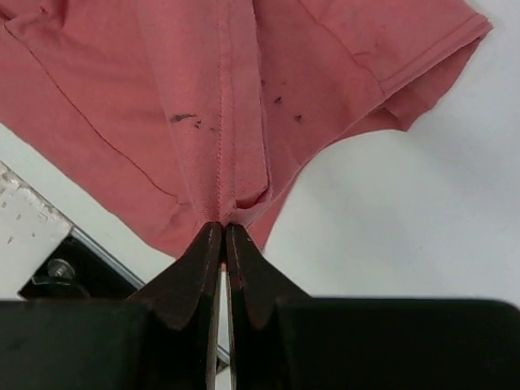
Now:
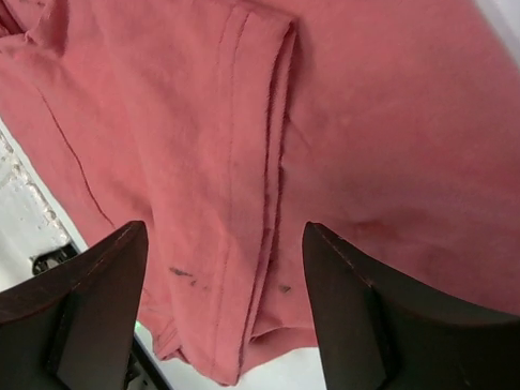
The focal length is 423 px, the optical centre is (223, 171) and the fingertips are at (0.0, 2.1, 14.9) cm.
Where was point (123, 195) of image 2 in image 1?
[134, 119]
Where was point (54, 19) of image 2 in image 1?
out of view
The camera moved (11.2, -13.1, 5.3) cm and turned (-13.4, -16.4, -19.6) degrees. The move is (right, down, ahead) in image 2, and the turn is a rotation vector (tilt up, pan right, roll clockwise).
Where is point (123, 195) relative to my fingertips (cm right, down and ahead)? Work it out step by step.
Match in image 1: (134, 119)
Lens distortion: small
Corrected for the turn = (134, 119) rotated by (13.4, 16.4, 19.6) degrees = (294, 8)
Parallax in y = 8 − 195 = -187 px
Pixels from centre = 8 − 171 = -163 px
Depth = (focal length × move down − pixels from centre × move ahead) / parallax = (423 × (-13.1) − (-163) × 5.3) / (-187) = (-5541.3 − (-863.9)) / (-187) = -4677.4 / (-187) = 25.0 cm
Right of the camera = (x − centre x) × depth / focal length = (123 − 223) × 25.0 / 423 = -5.9 cm
Down from the camera = (y − centre y) × depth / focal length = (195 − 171) × 25.0 / 423 = 1.4 cm
From the fingertips = (right, down, depth) − fingertips = (-5.9, 1.4, 25.0) − (0.0, 2.1, 14.9) = (-5.9, -0.7, 10.1) cm
Between the fingers? no
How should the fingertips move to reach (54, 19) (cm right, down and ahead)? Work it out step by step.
Match in image 1: out of view, so can't triangulate
Estimated depth ≈ 21.3 cm
Right of the camera = (x − centre x) × depth / focal length = (54 − 223) × 21.3 / 423 = -8.5 cm
Down from the camera = (y − centre y) × depth / focal length = (19 − 171) × 21.3 / 423 = -7.7 cm
From the fingertips = (right, down, depth) − fingertips = (-8.5, -7.7, 21.3) − (0.0, 2.1, 14.9) = (-8.5, -9.8, 6.4) cm
Between the fingers? no
